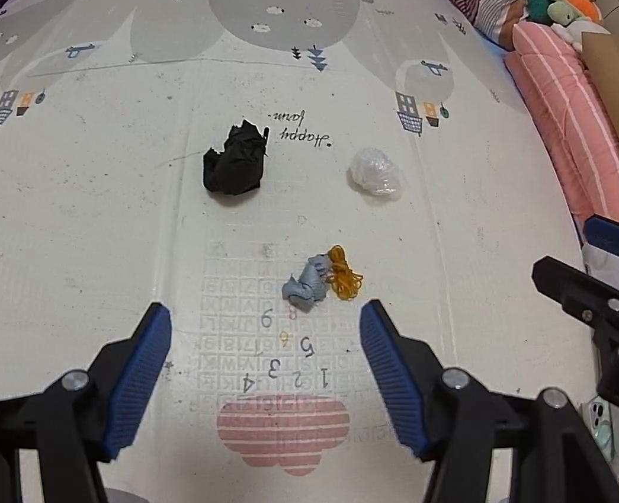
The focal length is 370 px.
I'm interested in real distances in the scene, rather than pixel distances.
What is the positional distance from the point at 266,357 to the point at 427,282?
9.92 inches

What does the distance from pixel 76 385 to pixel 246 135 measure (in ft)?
1.517

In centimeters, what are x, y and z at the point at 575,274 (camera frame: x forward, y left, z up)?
(12.9, -11.9, -1.3)

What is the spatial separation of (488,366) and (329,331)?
0.257 meters

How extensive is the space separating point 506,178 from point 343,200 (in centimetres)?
35.4

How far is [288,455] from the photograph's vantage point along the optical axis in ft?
1.291

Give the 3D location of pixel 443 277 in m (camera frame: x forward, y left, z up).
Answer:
(0.520, -0.202, -0.042)

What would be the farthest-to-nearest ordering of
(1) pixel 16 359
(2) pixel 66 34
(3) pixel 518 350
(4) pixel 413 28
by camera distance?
1. (4) pixel 413 28
2. (2) pixel 66 34
3. (3) pixel 518 350
4. (1) pixel 16 359

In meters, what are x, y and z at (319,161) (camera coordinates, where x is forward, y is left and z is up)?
(0.558, -0.017, 0.141)

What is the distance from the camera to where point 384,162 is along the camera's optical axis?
1.667 ft

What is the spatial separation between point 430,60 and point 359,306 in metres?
0.611

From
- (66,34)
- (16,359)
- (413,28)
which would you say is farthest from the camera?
(413,28)

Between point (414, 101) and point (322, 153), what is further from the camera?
point (414, 101)

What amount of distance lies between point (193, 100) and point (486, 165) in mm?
553

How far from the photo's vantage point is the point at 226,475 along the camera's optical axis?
14.51 inches

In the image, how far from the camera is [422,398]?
0.079 metres

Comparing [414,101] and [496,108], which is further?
[496,108]

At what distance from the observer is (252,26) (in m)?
0.673

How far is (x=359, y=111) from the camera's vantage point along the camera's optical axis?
0.611 m

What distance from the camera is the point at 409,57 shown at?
2.363ft

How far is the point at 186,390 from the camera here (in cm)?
40.0

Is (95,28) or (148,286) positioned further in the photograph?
(95,28)

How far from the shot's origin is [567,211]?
0.637 m
